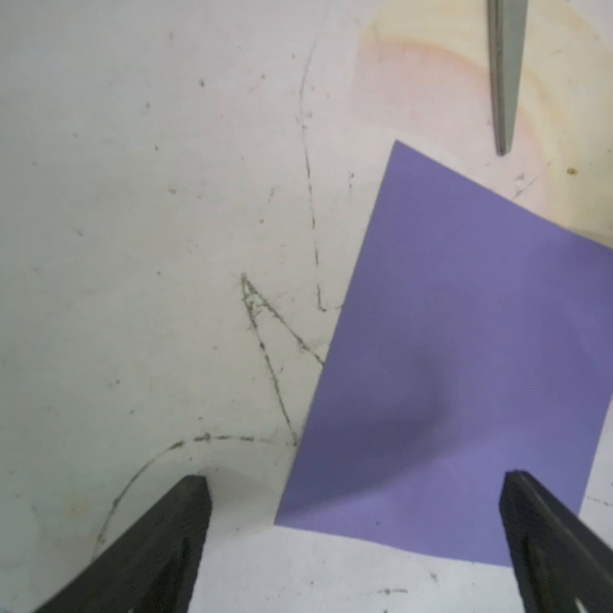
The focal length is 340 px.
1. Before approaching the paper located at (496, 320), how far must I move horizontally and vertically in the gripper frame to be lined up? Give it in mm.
right 49 mm / up 28 mm
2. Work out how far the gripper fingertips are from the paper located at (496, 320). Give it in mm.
70 mm
